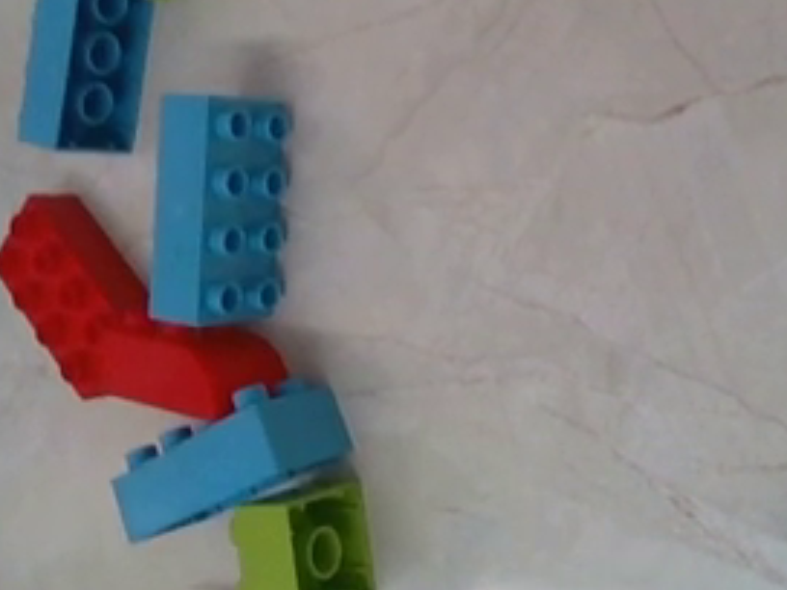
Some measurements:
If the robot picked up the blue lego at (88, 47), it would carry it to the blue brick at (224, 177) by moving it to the right in the frame.
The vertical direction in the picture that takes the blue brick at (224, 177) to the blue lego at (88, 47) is up.
